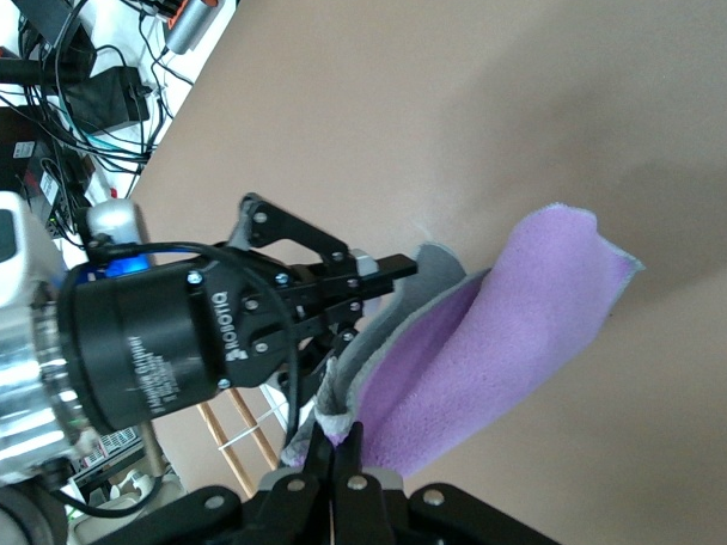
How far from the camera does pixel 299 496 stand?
0.365 ft

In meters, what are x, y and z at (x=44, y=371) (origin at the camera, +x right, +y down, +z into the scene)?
(-0.130, 0.040, 0.188)

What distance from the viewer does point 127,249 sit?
22.1 centimetres

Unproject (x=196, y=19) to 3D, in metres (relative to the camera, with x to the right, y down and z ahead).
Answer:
(-0.212, -0.323, 0.590)

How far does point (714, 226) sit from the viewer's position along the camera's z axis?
34.2cm

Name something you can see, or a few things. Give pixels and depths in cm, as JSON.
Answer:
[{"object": "towel", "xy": [511, 335], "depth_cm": 18.2}]

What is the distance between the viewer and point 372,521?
0.313 ft

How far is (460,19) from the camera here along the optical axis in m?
0.407

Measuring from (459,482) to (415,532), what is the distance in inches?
20.19

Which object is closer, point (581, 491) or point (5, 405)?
point (5, 405)

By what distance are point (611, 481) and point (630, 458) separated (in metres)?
0.036

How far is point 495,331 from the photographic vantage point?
7.21 inches

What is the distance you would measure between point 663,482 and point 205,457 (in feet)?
2.722

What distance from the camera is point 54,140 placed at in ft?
2.787

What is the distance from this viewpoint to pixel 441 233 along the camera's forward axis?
1.574ft

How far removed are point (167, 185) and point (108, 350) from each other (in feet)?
2.004

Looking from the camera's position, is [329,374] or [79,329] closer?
[329,374]
